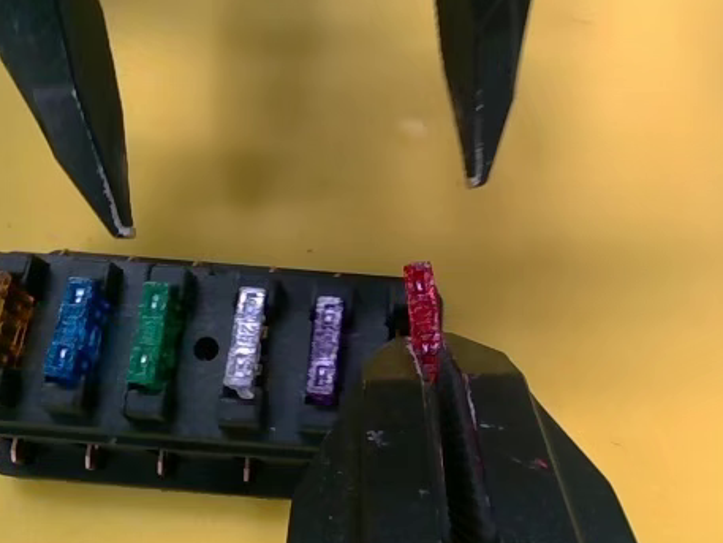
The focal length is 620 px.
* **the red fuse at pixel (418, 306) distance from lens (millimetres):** 104
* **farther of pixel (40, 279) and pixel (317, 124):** pixel (317, 124)
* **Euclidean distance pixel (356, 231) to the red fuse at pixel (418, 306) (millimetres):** 57
